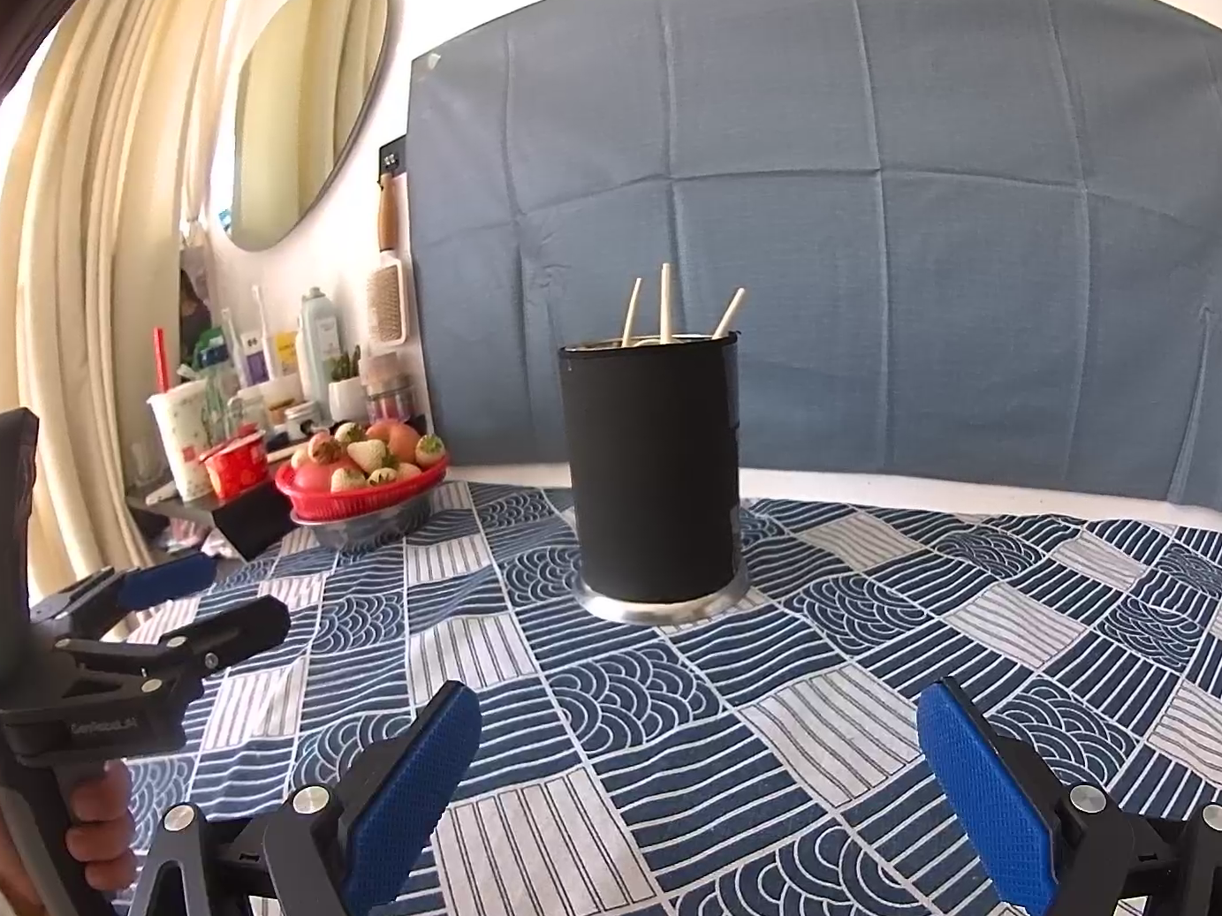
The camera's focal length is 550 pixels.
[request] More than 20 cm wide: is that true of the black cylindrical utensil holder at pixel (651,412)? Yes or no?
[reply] no
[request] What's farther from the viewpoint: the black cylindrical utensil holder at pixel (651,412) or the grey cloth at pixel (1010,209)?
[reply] the grey cloth
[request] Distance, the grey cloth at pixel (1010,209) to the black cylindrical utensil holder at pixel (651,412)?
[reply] 0.410 m
